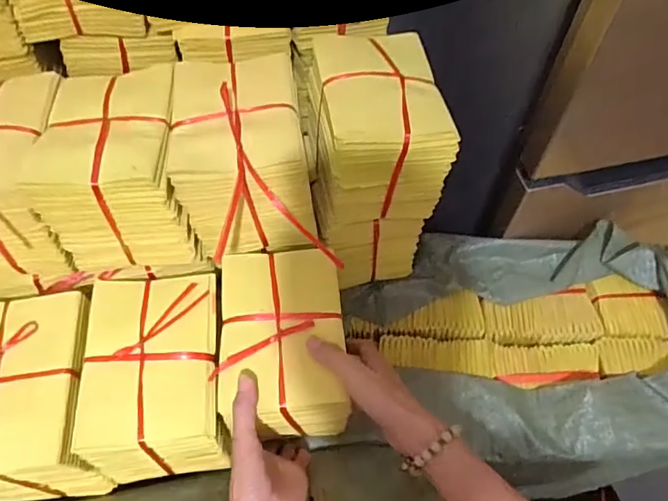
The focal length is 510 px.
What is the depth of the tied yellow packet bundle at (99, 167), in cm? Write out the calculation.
Endpoints: (110, 77), (110, 270)
Physical span ≈ 19.4 cm
Apparent span = 270 - 77 = 193 px
Depth = focal length × physical span / apparent span = 510 × 19.4 / 193 = 51.3 cm
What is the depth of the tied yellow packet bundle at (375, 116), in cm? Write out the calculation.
Endpoints: (384, 35), (384, 218)
Physical span ≈ 20.1 cm
Apparent span = 218 - 35 = 183 px
Depth = focal length × physical span / apparent span = 510 × 20.1 / 183 = 56.0 cm
